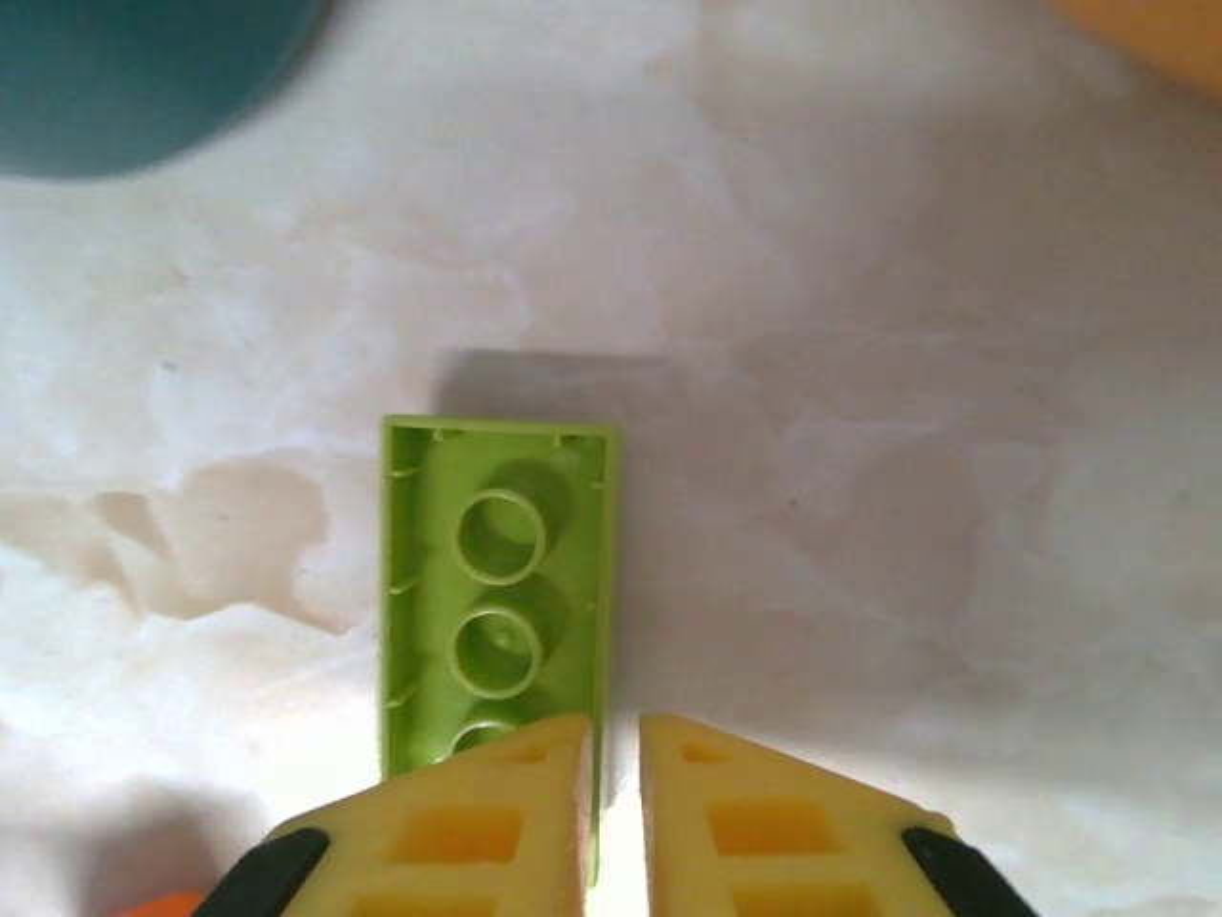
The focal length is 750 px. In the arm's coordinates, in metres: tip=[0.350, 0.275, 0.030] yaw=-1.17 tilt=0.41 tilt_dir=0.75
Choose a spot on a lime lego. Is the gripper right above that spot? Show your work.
Lime lego: at (497, 593)
Where the gripper would land: (635, 692)
Error right in the picture ≈ -0.019 m
Error up in the picture ≈ 0.017 m
Picture right, in the arm's axes = (cos(yaw), sin(yaw)) = (cos(-1.17), sin(-1.17)) = (0.390, -0.921)
Picture up, in the arm's axes = (-sin(yaw), cos(yaw)) = (0.921, 0.390)
Move = error right * picture right + error up * picture up = -0.019 * (0.390, -0.921) + 0.017 * (0.921, 0.390) = (0.008, 0.024) m
Goal = tip + move = (0.350, 0.275) + (0.008, 0.024) = (0.358, 0.299) m
Length of the move = sqrt(0.008^2 + 0.024^2) = 0.025 m
Lined up (within 0.02 m)? 0.025 >= 0.02, so no
